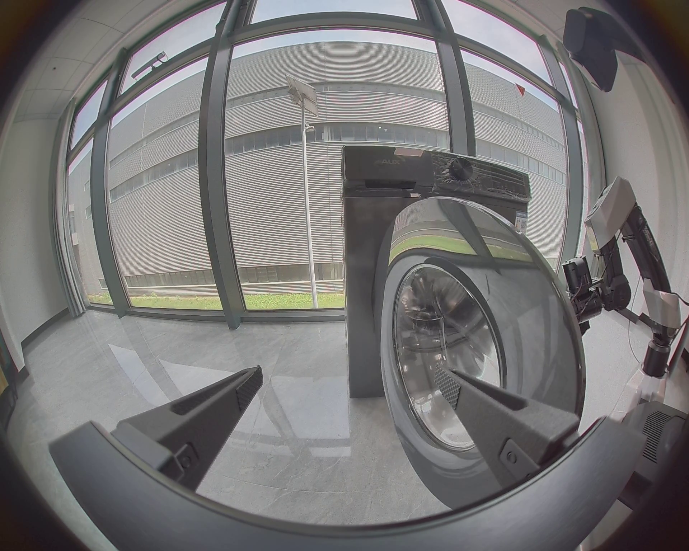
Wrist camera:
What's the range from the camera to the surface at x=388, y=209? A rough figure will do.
405 millimetres
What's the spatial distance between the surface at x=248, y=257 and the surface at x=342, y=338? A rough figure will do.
762 millimetres
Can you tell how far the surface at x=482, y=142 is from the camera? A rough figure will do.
864 millimetres
